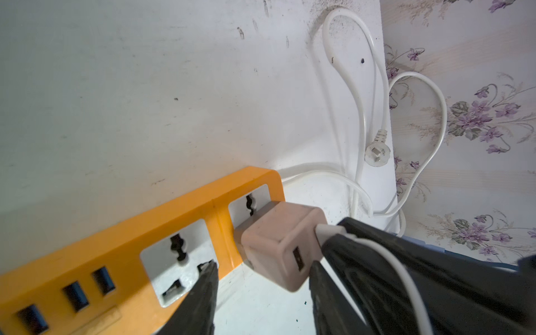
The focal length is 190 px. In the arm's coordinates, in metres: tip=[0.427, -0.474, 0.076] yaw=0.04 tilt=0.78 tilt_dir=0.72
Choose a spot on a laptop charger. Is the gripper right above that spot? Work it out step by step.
Laptop charger: pixel (279, 240)
Going straight down, the gripper lands at: (249, 259)
Gap right in the picture ~ 0.007 m
Gap up in the picture ~ 0.014 m
Picture right, in the arm's axes = (cos(yaw), sin(yaw)) = (cos(0.04), sin(0.04)) = (0.999, 0.040)
Picture up, in the arm's axes = (-sin(yaw), cos(yaw)) = (-0.040, 0.999)
Move = gap right * picture right + gap up * picture up = 0.007 * (0.999, 0.040) + 0.014 * (-0.040, 0.999) = (0.006, 0.014) m
Target = tip + move = (0.427, -0.474) + (0.006, 0.014) = (0.433, -0.460) m
Distance to move = sqrt(0.006**2 + 0.014**2) = 0.015 m
Lined up (within 0.02 m)? 0.015 < 0.02, so yes
